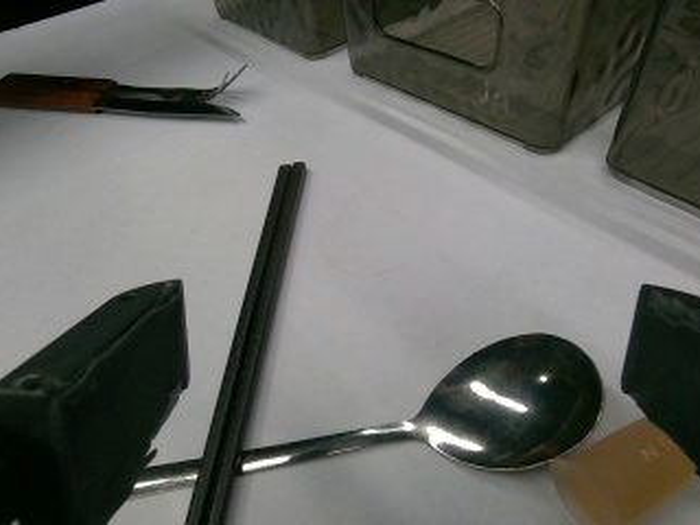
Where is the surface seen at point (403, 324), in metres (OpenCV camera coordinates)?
(0.019, 0.022, 0.168)

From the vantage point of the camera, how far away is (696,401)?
7.1cm

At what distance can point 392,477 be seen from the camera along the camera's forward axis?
0.436 feet

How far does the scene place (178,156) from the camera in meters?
0.265

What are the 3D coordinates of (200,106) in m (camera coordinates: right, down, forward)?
(-0.091, -0.095, 0.289)

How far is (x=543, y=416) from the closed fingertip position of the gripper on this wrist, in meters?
0.054

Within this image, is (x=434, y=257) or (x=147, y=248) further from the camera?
(x=147, y=248)

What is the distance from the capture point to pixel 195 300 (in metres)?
0.190

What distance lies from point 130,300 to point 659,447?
4.87 inches

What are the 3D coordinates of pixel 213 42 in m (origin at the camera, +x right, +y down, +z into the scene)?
(-0.107, -0.172, 0.371)

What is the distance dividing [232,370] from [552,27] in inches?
6.98

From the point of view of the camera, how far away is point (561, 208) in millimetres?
196

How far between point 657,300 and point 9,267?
251mm

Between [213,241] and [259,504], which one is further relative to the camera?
[213,241]

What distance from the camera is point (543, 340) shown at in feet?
0.438

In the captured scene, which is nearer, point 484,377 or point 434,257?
point 484,377

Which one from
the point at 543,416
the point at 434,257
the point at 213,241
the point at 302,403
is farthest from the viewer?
the point at 213,241

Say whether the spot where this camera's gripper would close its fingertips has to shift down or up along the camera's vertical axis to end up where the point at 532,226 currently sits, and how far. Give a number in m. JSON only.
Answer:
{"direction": "up", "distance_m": 0.021}

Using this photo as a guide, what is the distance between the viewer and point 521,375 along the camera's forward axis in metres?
0.128

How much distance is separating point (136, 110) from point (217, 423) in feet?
0.748

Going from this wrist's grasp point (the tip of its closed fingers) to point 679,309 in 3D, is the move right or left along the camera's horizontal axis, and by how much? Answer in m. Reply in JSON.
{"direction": "right", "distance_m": 0.041}

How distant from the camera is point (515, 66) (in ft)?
0.676

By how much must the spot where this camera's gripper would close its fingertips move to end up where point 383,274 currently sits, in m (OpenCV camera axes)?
(0.003, -0.002, 0.073)

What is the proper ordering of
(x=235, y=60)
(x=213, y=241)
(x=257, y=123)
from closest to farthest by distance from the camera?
(x=213, y=241) < (x=257, y=123) < (x=235, y=60)

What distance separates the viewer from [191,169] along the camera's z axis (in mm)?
255

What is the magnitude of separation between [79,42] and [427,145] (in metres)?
0.348

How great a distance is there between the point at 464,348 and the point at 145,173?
195mm
